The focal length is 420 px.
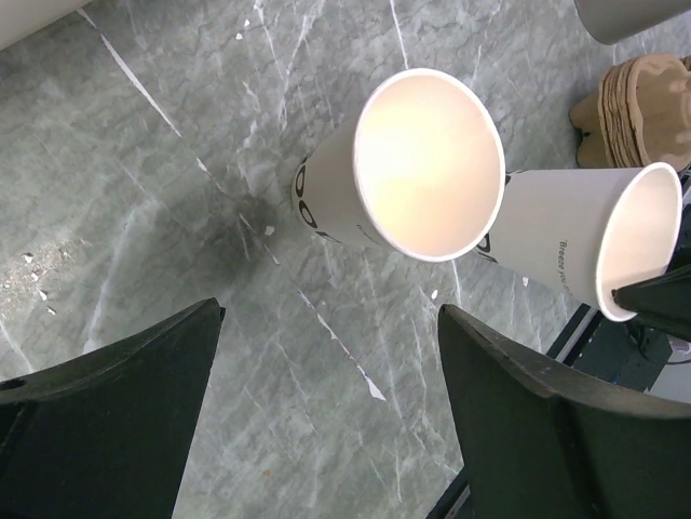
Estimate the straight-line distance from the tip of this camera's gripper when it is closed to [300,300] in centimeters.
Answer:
13.5

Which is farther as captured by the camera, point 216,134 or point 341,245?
point 341,245

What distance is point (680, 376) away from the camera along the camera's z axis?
51.9 cm

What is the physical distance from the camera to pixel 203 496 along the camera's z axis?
25.4 cm

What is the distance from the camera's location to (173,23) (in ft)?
0.796

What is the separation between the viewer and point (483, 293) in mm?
360

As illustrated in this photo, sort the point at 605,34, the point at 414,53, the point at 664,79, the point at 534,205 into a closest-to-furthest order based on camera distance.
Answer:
the point at 534,205 < the point at 414,53 < the point at 664,79 < the point at 605,34

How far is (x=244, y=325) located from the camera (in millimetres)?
264

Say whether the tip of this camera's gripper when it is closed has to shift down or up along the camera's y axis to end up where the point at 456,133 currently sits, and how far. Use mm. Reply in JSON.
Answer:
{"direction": "up", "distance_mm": 84}

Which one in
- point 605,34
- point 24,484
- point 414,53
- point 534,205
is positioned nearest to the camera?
point 24,484

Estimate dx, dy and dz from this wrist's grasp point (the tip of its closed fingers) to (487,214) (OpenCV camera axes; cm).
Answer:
(7.8, -4.2, 6.3)

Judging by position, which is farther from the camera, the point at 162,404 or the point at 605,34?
the point at 605,34

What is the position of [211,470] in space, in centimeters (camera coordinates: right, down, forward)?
(-8.1, 12.7, 25.5)

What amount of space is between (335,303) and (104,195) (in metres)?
0.155

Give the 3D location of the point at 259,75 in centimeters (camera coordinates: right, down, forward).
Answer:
(-5.4, -11.9, 26.7)

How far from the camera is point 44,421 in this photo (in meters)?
0.064

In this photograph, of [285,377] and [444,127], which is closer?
[444,127]

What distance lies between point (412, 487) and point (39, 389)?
316 millimetres

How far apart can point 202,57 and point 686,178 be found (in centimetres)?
58.6

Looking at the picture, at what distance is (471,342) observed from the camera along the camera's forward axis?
0.110 m

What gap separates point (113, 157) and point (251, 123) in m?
0.082

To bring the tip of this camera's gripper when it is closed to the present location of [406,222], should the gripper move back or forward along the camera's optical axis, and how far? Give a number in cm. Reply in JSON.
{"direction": "forward", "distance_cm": 8.0}

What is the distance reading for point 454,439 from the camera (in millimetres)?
347

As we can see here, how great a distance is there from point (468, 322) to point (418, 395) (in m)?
0.226

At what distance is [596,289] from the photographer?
21.8cm

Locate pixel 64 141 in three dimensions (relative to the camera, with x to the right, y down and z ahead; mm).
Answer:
(-146, -63, 218)

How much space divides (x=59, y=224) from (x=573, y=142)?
43.7 cm
